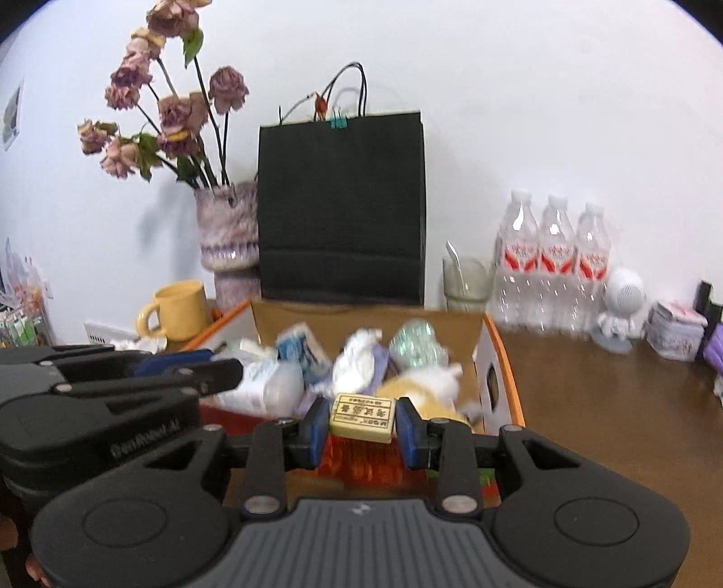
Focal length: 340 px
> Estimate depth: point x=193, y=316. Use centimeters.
51.1 cm.
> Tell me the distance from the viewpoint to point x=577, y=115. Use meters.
0.379 m.
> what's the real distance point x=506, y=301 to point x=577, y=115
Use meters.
0.344 m.
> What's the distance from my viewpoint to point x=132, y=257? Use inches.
30.1 in.
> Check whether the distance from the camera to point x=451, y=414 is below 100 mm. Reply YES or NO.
NO.
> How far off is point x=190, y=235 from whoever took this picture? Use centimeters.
67.9 cm.
